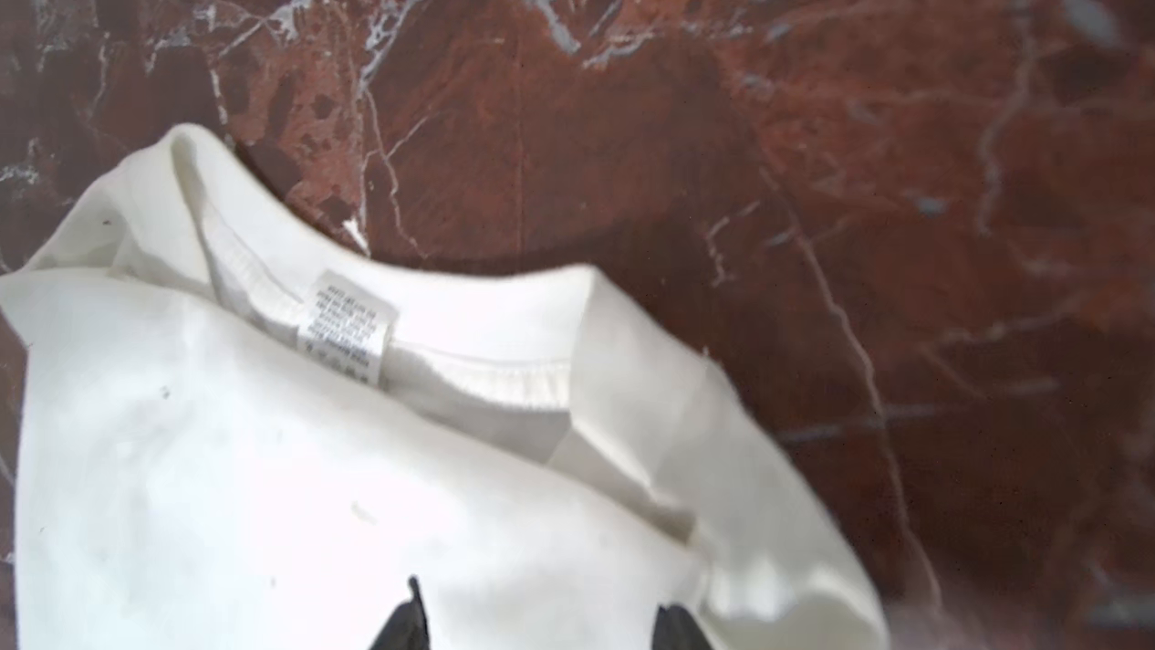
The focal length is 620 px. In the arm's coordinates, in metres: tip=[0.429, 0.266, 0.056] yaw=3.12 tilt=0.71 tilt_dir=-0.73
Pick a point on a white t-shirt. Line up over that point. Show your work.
White t-shirt: at (551, 467)
Going straight down, the gripper lands at: (594, 567)
Error right in the image ~ -0.013 m
Error up in the image ~ 0.013 m
Image right, in the arm's axes = (cos(yaw), sin(yaw)) = (cos(3.12), sin(3.12)) = (-1.000, 0.022)
Image up, in the arm's axes = (-sin(yaw), cos(yaw)) = (-0.022, -1.000)
Move = error right * image right + error up * image up = -0.013 * (-1.000, 0.022) + 0.013 * (-0.022, -1.000) = (0.013, -0.013) m
Goal = tip + move = (0.429, 0.266) + (0.013, -0.013) = (0.442, 0.253) m
Distance to move = sqrt(0.013**2 + (-0.013)**2) = 0.018 m
Lined up before the move (within 0.02 m)? 0.018 < 0.02, so yes
